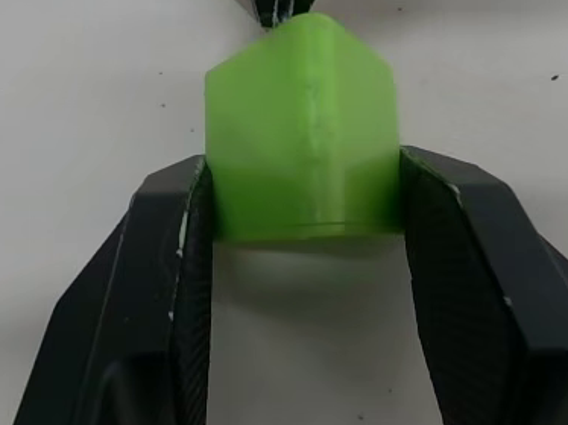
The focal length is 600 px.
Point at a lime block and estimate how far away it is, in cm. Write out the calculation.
Pixel: (302, 132)
Edge pixels: (292, 17), (310, 241)
Size in the image = sqrt((310 - 292)**2 + (241 - 17)**2) = 225 px
Physical size ~ 3.0 cm
Depth = focal length * physical size / size in the image = 600 * 3.0 / 225 = 8.0 cm
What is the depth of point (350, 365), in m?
0.091
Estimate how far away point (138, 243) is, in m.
0.070
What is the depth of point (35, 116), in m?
0.108
